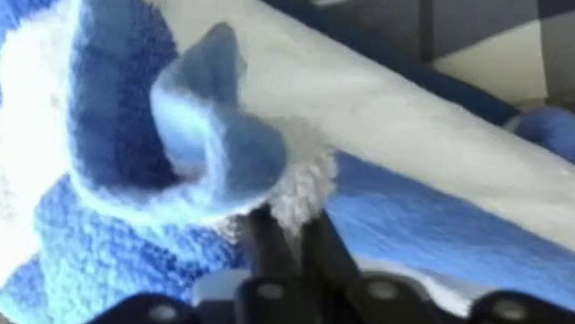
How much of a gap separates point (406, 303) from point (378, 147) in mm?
277

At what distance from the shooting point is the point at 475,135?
428 mm

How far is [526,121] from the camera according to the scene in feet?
1.61

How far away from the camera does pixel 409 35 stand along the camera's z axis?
0.48m

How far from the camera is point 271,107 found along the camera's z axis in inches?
14.67

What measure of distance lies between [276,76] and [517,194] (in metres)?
0.15

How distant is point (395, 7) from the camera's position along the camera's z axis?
1.543 feet

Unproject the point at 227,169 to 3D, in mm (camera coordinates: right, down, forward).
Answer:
(-12, 2, 149)

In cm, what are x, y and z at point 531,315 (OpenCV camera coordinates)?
(3.6, 2.3, 12.6)

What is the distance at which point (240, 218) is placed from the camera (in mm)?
161

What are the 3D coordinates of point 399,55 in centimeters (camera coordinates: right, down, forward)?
(6.4, -6.3, 48.1)

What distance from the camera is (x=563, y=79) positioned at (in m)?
0.54

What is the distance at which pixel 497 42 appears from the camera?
1.669 feet

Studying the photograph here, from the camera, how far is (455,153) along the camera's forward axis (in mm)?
422

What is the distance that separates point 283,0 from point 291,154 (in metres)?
0.28
